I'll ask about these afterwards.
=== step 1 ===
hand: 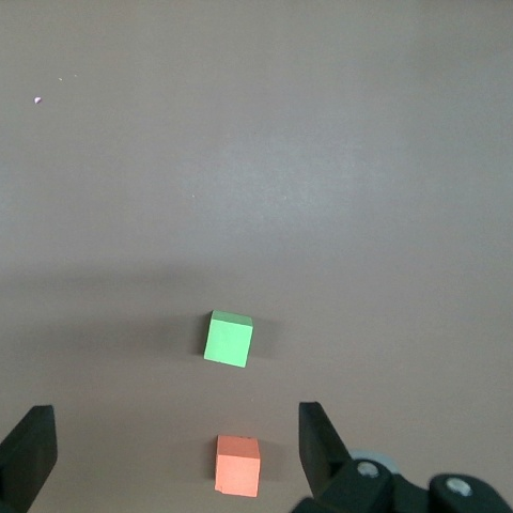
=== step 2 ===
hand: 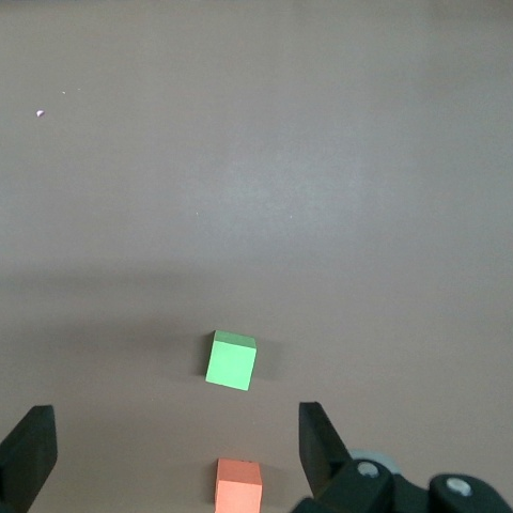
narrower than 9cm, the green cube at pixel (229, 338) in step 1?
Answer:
yes
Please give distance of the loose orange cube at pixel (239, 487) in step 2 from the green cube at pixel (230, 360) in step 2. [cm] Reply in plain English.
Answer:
Close to 18.6cm.
